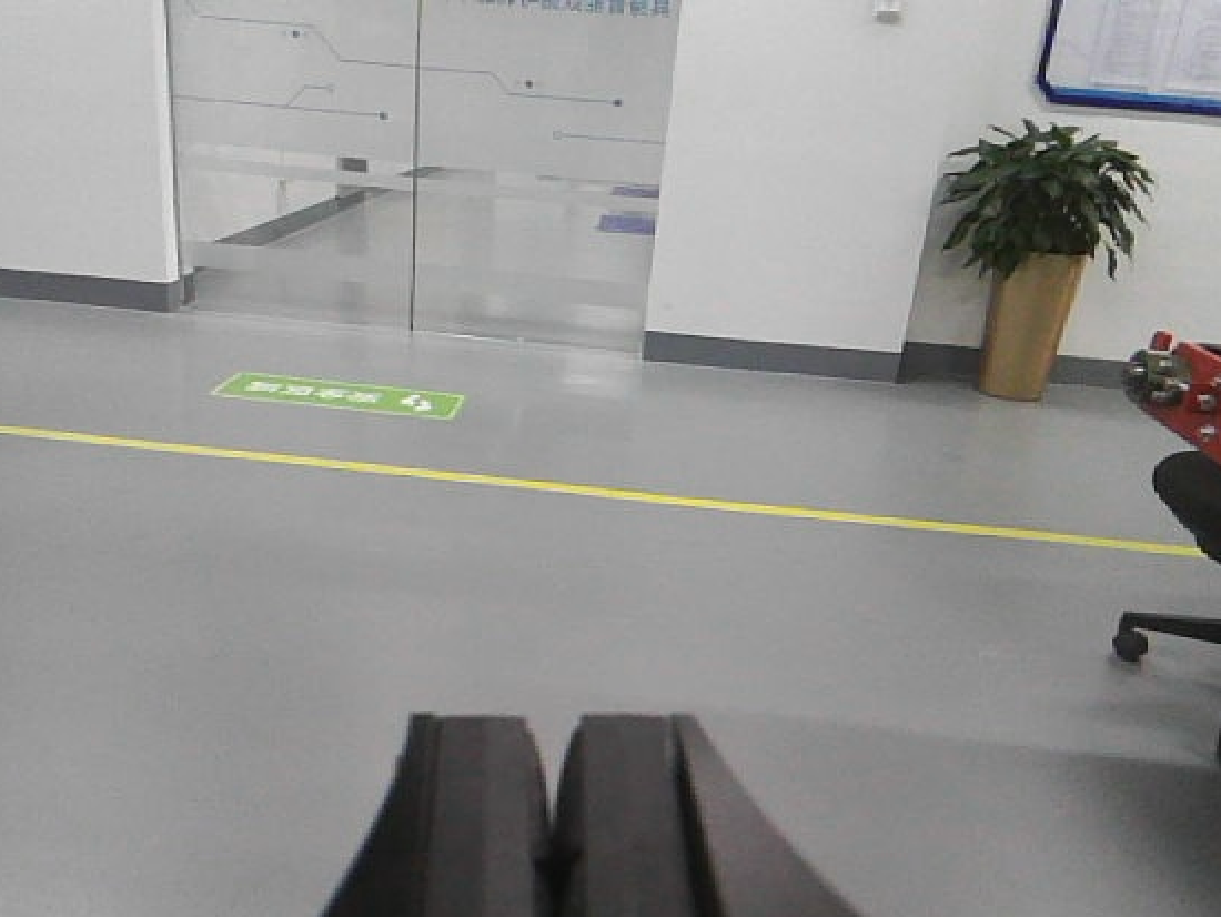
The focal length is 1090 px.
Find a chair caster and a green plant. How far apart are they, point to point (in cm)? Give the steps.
Chair caster: pixel (1133, 645), depth ≈ 212.7 cm
Green plant: pixel (1048, 189), depth ≈ 357.9 cm
Offset in the image plane ≈ 138.0 cm
Depth offset = 357.9 - 212.7 = 145.2 cm
Total distance = √(offset in the image plane² + depth offset²) = √(138.0² + 145.2²) = 200.3 cm
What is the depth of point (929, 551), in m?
2.542
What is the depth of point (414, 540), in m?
2.394
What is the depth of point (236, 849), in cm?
145.3
